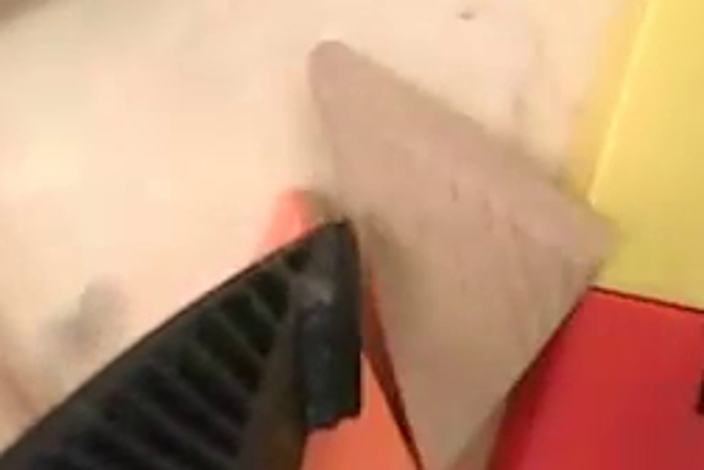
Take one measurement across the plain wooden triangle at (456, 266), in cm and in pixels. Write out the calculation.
Actual size ≈ 2.6 cm
Edges: (376, 301), (589, 210)
Size in the image = √((589 − 376)² + (301 − 210)²) = 232 px
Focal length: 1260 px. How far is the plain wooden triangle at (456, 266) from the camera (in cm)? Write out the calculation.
Distance from the camera = focal length × actual size ÷ size in the image = 1260 × 2.6 ÷ 232 = 14.1 cm
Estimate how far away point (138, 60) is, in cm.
13.3
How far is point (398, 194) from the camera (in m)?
0.138
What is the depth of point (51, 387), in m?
0.135
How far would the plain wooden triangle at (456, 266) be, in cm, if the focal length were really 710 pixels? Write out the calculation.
Distance from the camera = focal length × actual size ÷ size in the image = 710 × 2.6 ÷ 232 = 8.0 cm
